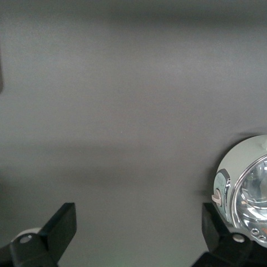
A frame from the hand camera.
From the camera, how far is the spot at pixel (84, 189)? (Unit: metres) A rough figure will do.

0.60 metres

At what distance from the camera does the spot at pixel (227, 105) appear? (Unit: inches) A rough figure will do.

20 inches

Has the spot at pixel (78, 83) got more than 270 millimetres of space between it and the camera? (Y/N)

Y

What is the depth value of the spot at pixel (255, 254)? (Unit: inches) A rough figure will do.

4 inches

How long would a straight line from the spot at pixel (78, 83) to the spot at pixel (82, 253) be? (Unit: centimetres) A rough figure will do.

49 centimetres

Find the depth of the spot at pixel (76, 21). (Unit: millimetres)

514 millimetres

